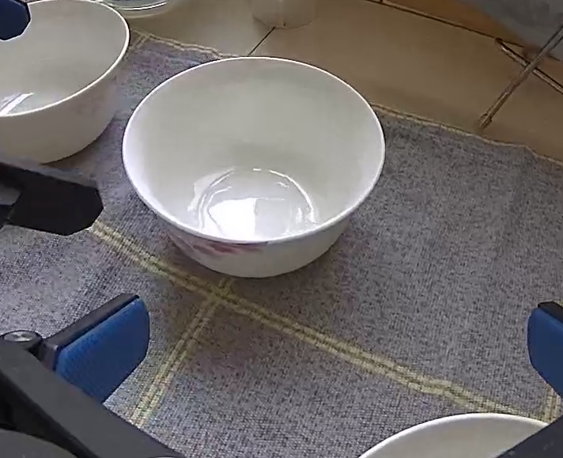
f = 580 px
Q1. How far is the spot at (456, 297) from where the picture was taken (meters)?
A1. 0.260m

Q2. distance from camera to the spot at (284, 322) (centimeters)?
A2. 25.2cm

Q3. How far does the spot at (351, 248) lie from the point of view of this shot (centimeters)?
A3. 27.7cm

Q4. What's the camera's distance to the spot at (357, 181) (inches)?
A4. 9.9in

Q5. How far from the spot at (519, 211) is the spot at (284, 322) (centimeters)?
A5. 13.8cm

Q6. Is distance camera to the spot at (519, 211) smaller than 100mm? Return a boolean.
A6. false

